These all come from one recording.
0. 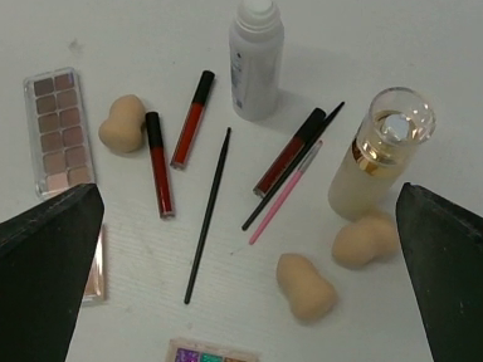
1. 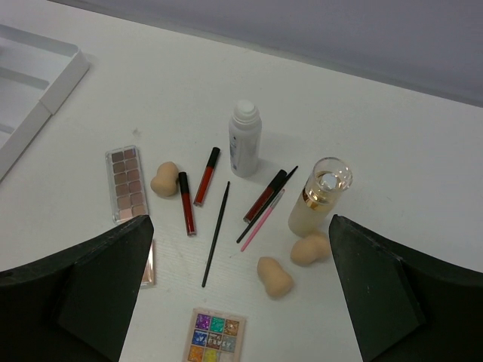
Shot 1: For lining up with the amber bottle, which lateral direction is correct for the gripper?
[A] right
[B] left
A
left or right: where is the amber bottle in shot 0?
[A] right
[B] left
A
